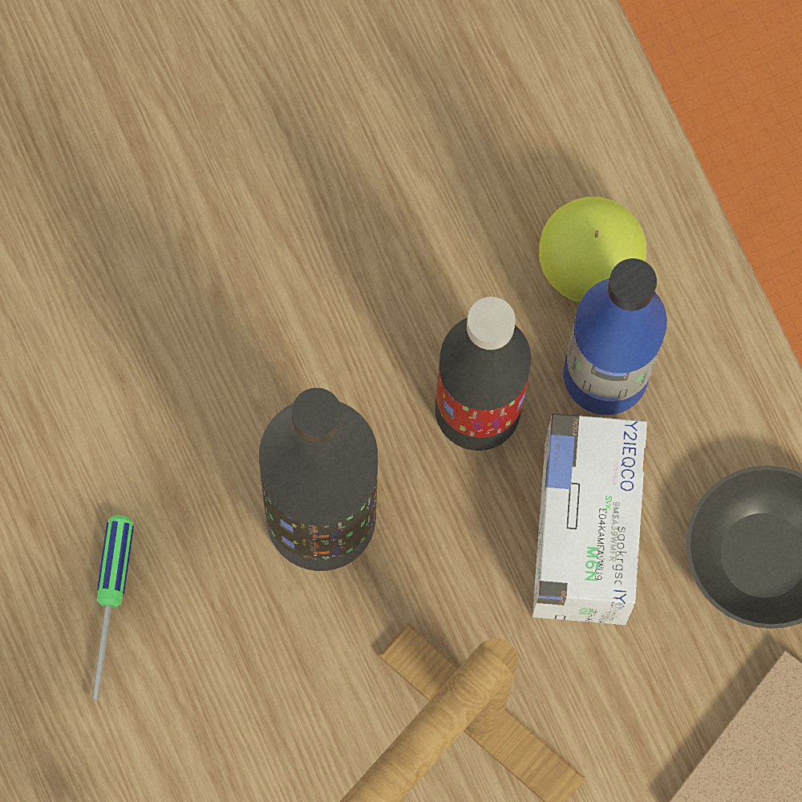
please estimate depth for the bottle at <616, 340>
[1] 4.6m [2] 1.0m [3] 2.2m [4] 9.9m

3

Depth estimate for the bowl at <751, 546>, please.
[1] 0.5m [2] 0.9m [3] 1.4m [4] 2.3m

4

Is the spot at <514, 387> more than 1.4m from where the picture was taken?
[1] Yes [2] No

1

